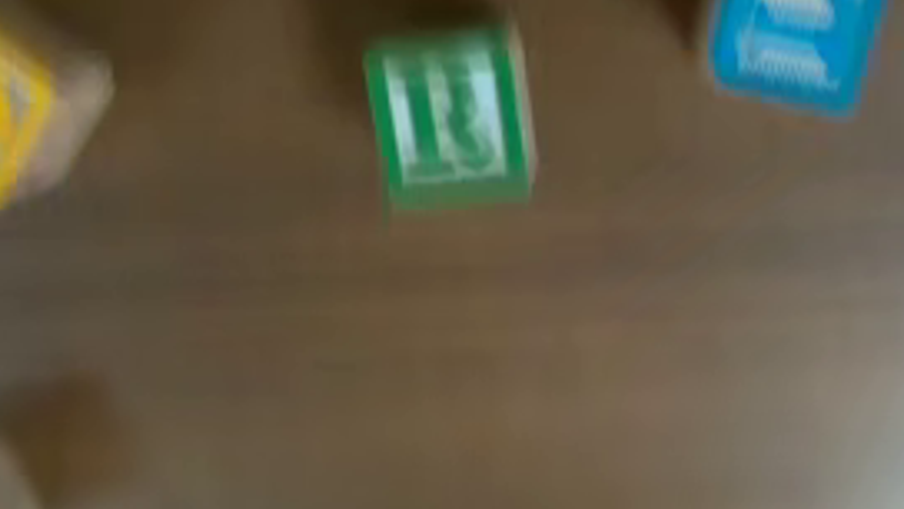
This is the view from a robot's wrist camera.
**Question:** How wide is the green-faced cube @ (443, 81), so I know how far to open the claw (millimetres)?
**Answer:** 32 millimetres

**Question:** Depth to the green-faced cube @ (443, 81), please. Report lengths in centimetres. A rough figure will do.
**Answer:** 22 centimetres

